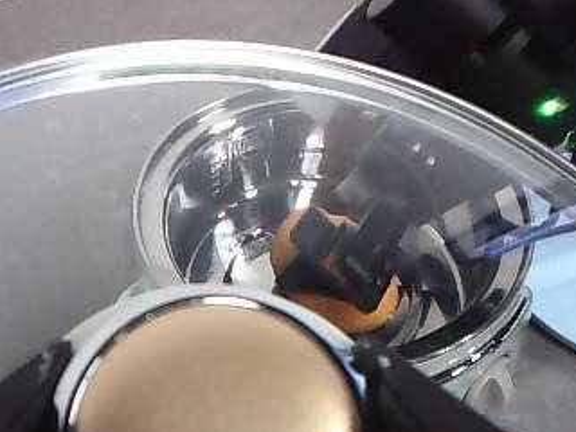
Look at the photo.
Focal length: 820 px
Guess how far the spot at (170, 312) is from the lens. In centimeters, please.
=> Roughly 11.5 cm from the viewpoint.
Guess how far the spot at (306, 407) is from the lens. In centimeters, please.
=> Roughly 10.9 cm from the viewpoint.
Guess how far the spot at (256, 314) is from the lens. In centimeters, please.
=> Roughly 11.6 cm from the viewpoint.
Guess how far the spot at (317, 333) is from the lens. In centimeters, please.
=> Roughly 11.7 cm from the viewpoint.
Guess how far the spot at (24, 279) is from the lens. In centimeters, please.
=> Roughly 52.9 cm from the viewpoint.
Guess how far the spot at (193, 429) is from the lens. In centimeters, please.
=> Roughly 10.6 cm from the viewpoint.
